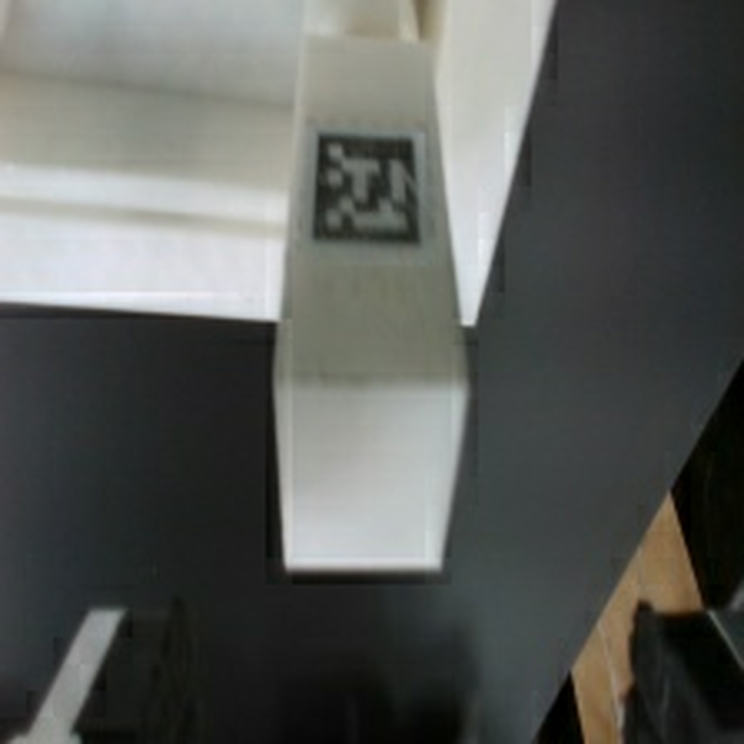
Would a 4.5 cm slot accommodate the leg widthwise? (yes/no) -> Yes.
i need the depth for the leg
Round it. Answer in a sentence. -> The z-distance from the camera to the leg is 9 cm.
